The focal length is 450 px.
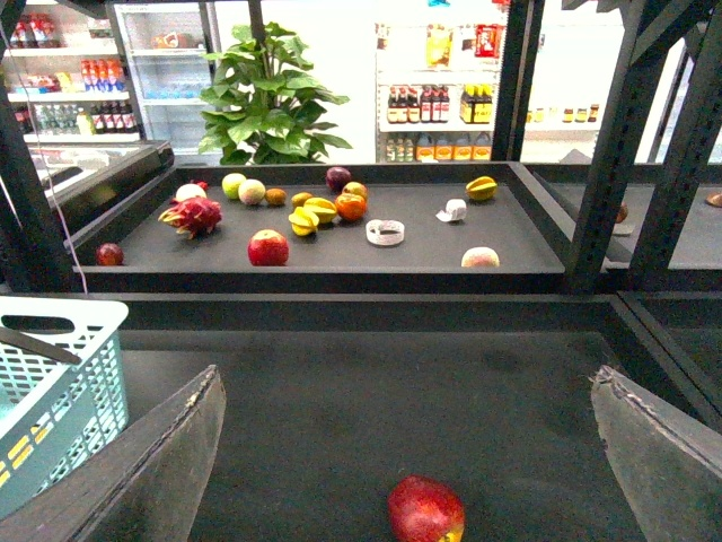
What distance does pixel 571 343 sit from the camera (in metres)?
0.813

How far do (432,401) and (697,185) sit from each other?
0.555 m

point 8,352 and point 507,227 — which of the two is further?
point 507,227

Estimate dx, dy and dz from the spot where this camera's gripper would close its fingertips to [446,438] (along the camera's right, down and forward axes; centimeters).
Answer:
(11.2, 20.8, 53.6)

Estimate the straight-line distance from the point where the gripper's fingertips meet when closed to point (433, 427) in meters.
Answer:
0.597

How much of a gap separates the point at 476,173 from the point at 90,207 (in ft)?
3.946

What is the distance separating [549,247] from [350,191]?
22.77 inches

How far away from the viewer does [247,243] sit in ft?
3.852

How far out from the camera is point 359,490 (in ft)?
1.859

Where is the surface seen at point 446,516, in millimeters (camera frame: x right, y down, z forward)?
(90, 256, 475)

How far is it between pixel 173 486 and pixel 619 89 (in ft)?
2.552

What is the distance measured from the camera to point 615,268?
846 millimetres

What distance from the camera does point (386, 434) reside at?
0.646m

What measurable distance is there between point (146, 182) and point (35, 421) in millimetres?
1167

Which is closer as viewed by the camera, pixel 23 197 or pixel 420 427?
pixel 420 427

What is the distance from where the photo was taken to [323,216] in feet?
4.091

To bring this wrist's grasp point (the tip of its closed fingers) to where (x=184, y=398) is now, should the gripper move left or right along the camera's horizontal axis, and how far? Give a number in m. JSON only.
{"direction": "left", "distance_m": 0.042}

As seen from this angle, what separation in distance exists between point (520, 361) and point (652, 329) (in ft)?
0.707

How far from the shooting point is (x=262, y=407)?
27.29 inches

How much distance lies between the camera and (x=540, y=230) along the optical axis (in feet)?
3.943

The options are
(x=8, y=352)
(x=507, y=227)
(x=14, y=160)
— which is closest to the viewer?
(x=8, y=352)

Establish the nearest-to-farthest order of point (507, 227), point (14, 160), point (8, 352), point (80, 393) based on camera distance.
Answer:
point (80, 393) < point (8, 352) < point (14, 160) < point (507, 227)

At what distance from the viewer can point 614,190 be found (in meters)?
0.739

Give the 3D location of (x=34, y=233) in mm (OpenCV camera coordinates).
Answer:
(-615, -81, 837)

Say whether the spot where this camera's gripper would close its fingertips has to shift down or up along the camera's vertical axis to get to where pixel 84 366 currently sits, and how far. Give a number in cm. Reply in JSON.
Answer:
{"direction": "down", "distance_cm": 8.2}

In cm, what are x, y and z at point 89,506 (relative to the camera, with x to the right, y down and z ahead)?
(-3.8, 3.2, 6.2)
